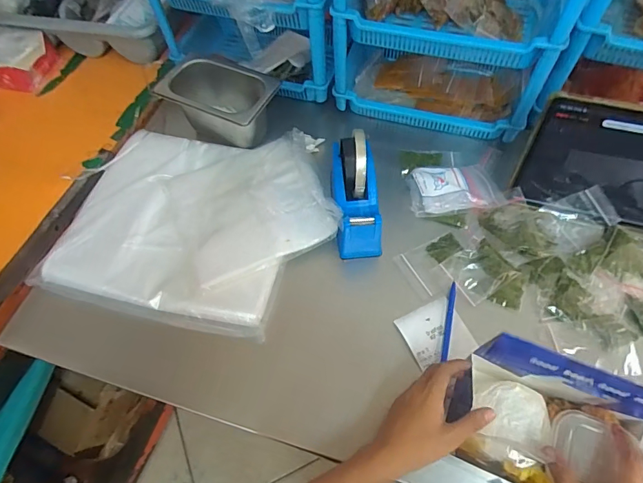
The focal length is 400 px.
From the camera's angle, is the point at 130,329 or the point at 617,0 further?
the point at 617,0

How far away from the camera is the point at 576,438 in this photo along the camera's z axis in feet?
1.27

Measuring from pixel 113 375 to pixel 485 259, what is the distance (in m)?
0.51

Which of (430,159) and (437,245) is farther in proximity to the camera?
(430,159)

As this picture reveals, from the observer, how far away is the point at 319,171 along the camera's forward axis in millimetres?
583

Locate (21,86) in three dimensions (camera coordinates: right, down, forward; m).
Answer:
(-0.590, -0.305, 0.795)

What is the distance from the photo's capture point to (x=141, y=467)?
113.8 centimetres

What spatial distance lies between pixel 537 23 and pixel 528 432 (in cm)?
53.4

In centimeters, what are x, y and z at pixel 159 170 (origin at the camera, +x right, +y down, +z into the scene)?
(-25.1, -11.0, 62.7)

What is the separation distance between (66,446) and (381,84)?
1160 millimetres

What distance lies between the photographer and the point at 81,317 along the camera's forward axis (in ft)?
1.74

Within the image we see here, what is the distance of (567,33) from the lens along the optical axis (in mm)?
479

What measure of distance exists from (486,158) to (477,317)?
0.879 feet

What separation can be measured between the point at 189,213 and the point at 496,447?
473 millimetres

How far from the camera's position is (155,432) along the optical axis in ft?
3.86

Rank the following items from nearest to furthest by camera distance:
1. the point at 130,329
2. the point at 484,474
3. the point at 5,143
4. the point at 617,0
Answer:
the point at 484,474
the point at 130,329
the point at 617,0
the point at 5,143

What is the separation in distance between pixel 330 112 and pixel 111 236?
411 mm

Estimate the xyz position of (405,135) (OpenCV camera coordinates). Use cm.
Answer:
(14.2, -18.1, 68.7)

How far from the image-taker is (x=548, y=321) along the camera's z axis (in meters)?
0.51

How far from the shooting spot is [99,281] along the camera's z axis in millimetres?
534

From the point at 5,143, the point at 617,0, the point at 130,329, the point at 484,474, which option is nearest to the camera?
the point at 484,474

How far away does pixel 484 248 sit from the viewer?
21.54 inches
